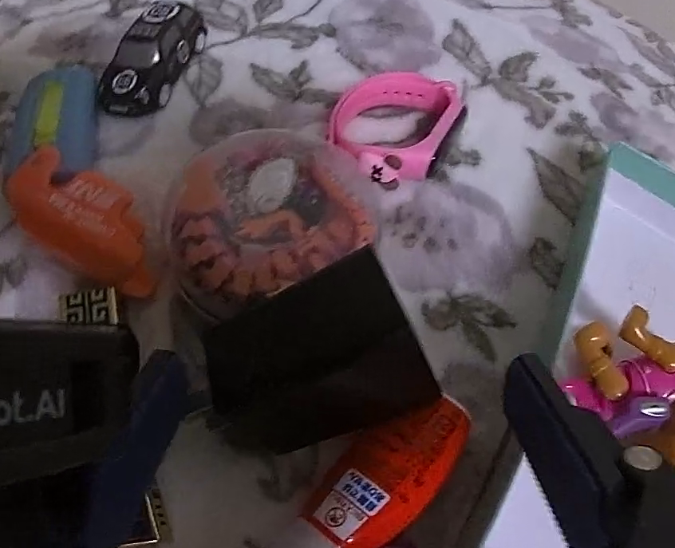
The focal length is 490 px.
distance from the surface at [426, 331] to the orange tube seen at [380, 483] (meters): 0.06
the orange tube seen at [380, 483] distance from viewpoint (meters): 0.12
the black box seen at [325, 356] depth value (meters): 0.11
